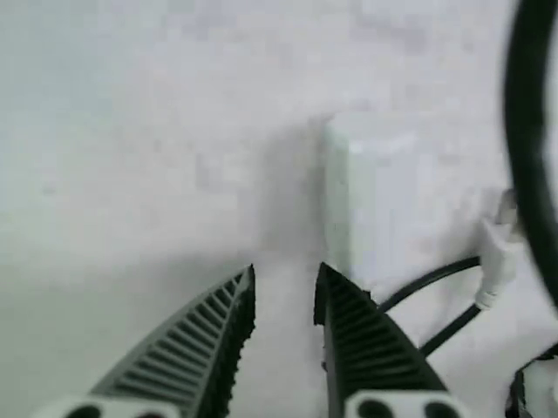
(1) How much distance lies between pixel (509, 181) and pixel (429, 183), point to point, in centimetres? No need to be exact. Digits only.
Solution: 4
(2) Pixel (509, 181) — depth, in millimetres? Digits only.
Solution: 155
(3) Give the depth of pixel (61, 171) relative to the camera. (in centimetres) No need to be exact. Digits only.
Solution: 11
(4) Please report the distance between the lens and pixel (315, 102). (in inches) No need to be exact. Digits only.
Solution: 5
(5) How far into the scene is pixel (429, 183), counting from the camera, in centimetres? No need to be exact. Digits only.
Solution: 14
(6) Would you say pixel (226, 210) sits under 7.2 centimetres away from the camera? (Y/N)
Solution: N
